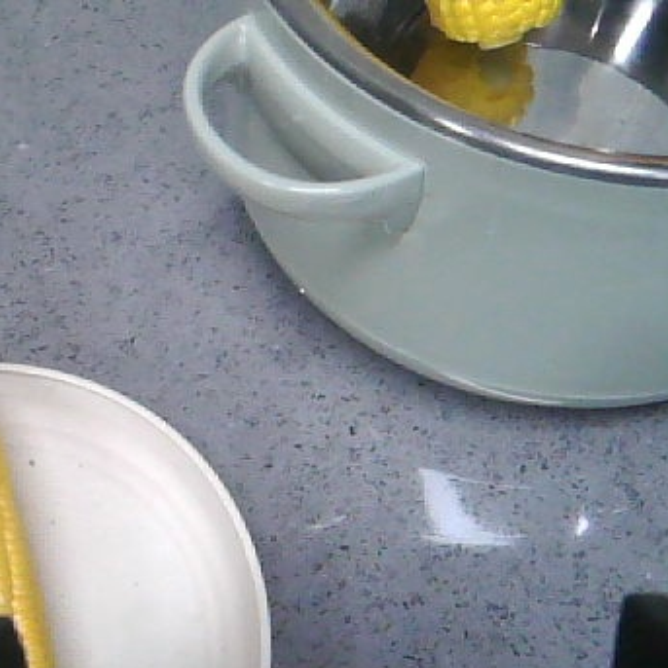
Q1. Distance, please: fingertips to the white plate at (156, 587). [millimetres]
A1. Around 204 millimetres, I'd say.

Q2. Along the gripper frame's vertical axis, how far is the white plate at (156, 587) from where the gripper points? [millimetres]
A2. It's 94 millimetres down.

